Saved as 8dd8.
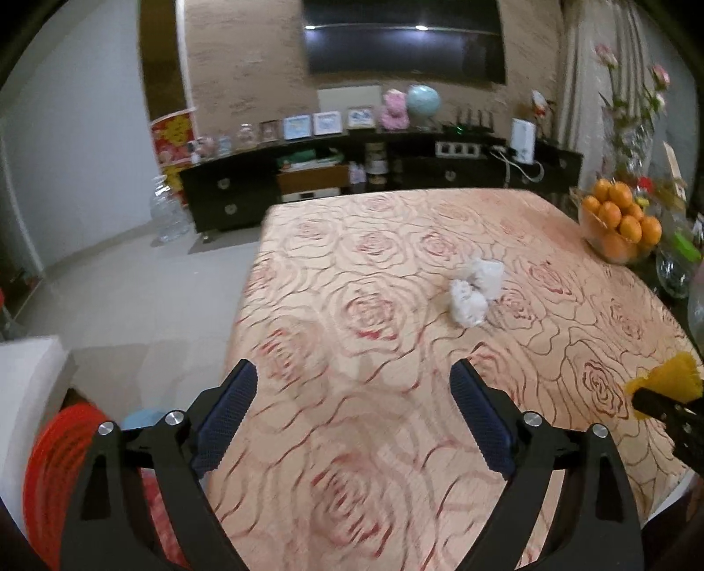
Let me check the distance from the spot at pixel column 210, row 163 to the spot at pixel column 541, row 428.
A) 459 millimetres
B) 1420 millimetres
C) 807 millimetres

B

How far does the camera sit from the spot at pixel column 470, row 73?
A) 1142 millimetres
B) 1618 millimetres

A

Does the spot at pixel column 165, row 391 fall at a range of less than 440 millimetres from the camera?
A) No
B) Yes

A

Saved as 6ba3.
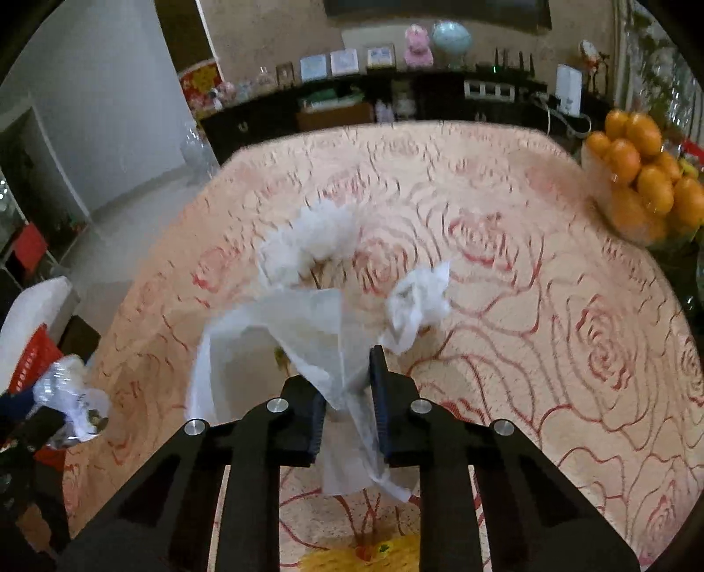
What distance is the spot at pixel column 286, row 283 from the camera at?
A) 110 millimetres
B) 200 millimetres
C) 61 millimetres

B

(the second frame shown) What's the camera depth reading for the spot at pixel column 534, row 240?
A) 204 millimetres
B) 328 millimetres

A

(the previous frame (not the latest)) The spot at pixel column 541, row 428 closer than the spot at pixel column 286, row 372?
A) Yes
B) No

A

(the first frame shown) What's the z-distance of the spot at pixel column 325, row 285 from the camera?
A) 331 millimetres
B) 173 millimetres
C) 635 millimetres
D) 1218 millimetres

A

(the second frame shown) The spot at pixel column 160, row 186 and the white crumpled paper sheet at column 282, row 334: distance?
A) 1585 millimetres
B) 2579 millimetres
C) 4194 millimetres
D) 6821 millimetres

B

